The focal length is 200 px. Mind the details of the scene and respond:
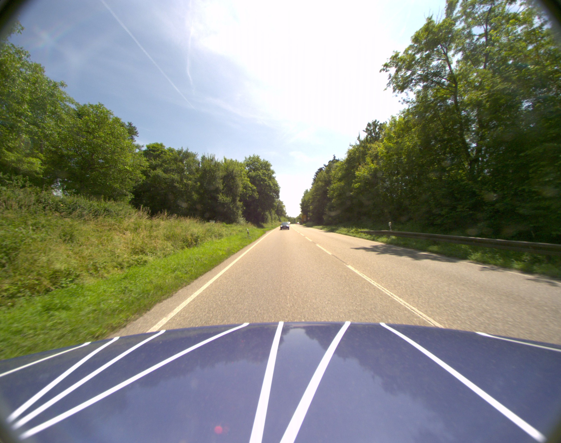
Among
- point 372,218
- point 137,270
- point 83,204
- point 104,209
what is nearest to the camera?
point 137,270

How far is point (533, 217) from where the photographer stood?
744 centimetres

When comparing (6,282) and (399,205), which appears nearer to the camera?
(6,282)

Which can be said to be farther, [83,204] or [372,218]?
[372,218]

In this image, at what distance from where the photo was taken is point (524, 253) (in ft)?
18.9

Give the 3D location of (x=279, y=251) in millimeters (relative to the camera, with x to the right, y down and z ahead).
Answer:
(-86, 1517, 10645)

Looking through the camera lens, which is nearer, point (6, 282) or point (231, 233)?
point (6, 282)

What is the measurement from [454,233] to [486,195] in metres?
2.96

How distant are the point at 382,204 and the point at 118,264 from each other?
2213 centimetres

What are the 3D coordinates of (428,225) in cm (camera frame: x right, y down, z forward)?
(1037, 11, 1386)

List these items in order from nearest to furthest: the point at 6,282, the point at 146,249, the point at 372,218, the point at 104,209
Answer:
the point at 6,282 → the point at 146,249 → the point at 104,209 → the point at 372,218

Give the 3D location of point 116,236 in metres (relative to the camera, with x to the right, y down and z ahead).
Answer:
(-7.93, 0.59, 9.44)

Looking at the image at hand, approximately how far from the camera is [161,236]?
11136 millimetres

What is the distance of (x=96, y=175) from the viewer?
1821 centimetres

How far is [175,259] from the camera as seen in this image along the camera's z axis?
8389 mm

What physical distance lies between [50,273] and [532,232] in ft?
53.9

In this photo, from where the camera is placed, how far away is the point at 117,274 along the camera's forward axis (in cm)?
672

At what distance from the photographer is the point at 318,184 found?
55613 mm

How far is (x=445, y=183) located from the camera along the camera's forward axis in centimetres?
1250

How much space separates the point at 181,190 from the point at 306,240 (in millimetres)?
19757

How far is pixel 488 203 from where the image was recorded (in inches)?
421

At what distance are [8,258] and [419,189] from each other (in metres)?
20.1

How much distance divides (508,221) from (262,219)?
55.5m
